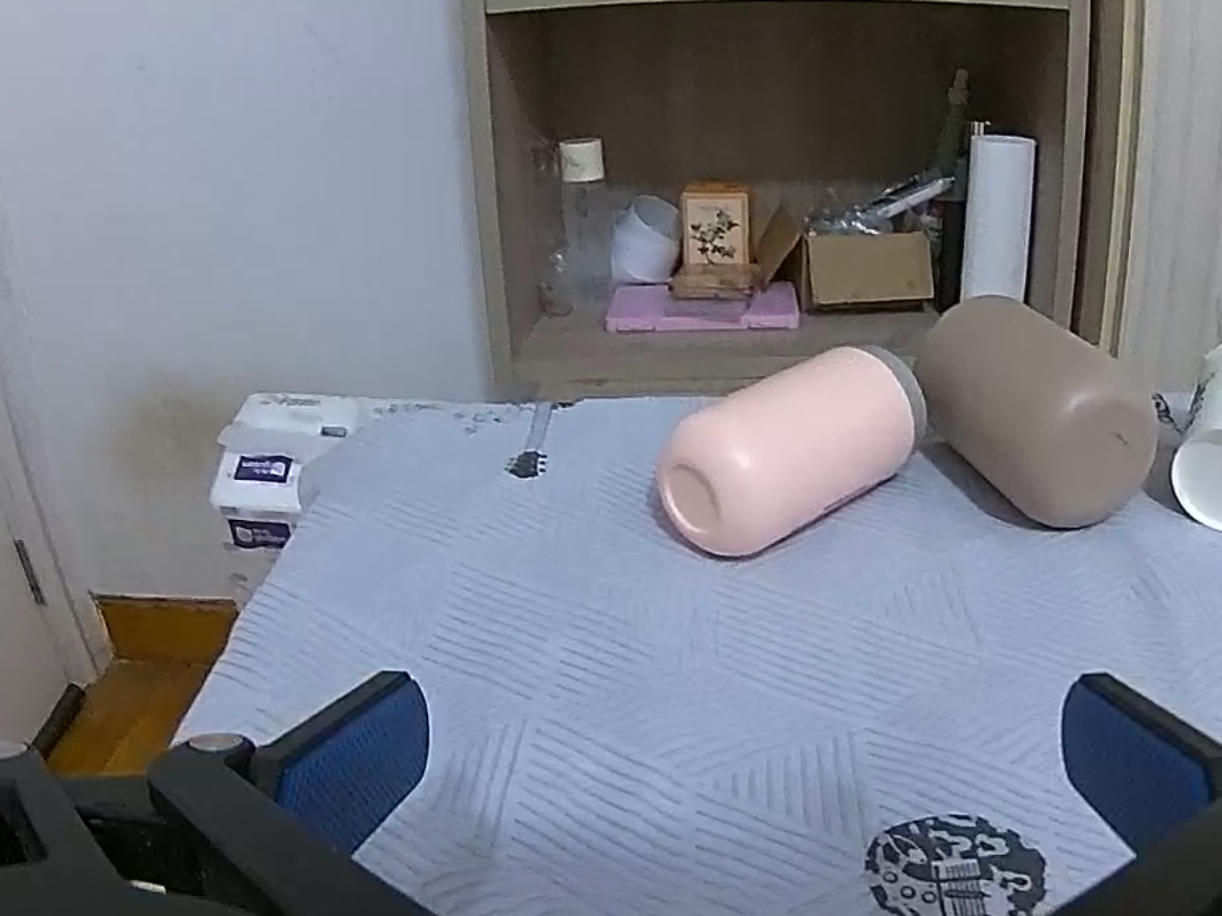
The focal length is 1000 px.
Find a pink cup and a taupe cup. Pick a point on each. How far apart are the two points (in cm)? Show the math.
Pink cup: pixel (787, 448), depth ≈ 38.1 cm
Taupe cup: pixel (1033, 428), depth ≈ 38.3 cm
Offset across the image ≈ 9.9 cm
Depth offset = 38.3 − 38.1 = 0.2 cm
Straight-line distance = √(offset across the image² + depth offset²) = √(9.9² + 0.2²) = 9.9 cm
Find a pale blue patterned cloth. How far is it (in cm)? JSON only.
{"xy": [724, 668], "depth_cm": 32.9}
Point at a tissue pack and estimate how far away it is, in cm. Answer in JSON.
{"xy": [265, 468], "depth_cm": 94.1}
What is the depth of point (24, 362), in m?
1.175
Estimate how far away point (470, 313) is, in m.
1.165
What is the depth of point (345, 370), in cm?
120.3
